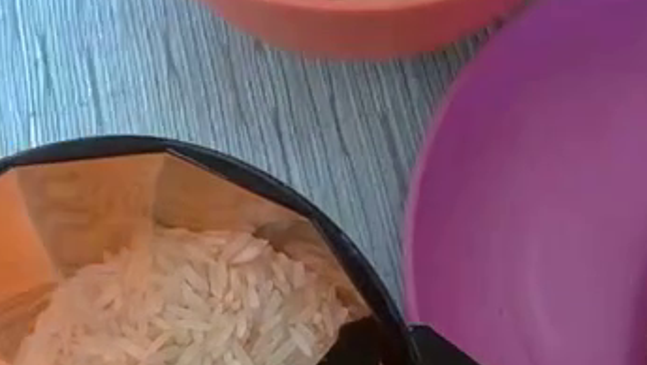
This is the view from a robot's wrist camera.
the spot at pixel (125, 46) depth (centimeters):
23
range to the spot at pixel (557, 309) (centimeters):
18
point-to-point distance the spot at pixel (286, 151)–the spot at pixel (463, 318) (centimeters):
8
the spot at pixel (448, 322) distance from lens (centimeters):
18
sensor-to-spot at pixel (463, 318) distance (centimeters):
18
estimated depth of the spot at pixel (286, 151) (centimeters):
21
